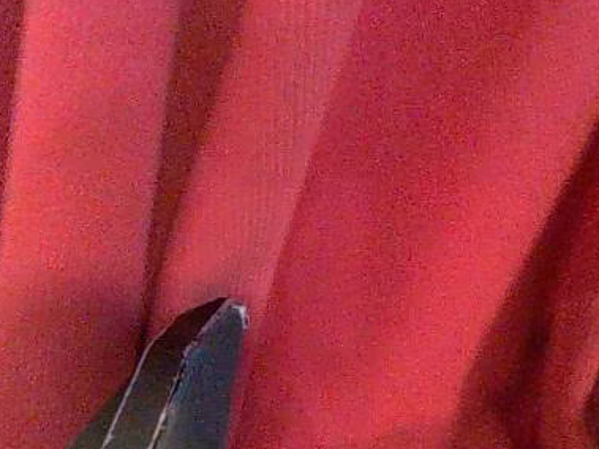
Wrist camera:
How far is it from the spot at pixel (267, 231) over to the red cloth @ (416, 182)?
0.024 m.
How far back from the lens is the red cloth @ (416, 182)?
0.098 m.
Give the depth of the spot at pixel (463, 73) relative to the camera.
0.090 m.
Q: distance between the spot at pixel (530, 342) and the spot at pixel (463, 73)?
0.046 m.
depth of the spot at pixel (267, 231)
0.096 m.
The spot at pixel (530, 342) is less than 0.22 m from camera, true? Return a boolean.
True
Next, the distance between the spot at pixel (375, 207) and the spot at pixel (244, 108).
0.028 m.
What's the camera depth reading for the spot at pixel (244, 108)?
0.087 m.
